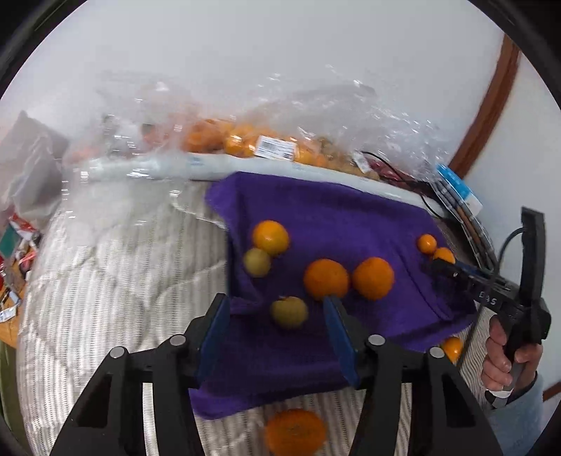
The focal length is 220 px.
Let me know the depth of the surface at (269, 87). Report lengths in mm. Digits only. 301
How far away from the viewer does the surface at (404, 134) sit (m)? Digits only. 0.371
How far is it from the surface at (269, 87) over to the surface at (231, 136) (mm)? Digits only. 115
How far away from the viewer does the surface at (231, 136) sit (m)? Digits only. 0.303
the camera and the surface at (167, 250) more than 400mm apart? no
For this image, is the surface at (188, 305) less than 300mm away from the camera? yes
